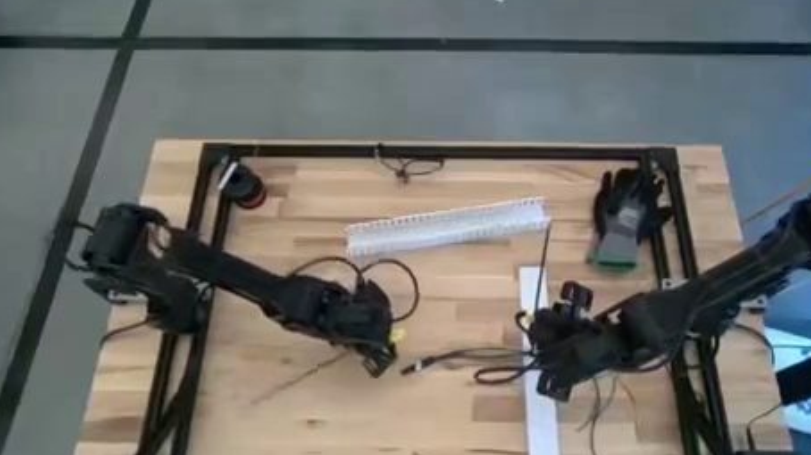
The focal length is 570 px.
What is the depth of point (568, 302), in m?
0.884
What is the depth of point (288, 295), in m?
0.779
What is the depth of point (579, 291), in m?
0.891
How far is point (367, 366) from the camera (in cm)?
92.5
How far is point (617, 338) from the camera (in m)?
0.748
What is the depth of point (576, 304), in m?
0.885
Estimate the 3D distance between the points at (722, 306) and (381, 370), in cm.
54.5
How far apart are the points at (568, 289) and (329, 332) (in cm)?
37.2
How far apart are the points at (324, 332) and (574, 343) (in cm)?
35.1
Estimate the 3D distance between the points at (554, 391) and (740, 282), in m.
0.303
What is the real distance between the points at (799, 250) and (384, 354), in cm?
59.3
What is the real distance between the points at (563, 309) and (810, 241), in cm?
33.9
